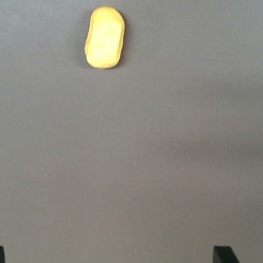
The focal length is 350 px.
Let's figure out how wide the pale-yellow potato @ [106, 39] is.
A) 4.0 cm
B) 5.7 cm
B
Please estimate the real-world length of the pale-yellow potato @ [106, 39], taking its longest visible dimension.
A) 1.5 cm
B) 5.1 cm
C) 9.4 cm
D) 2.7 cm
C
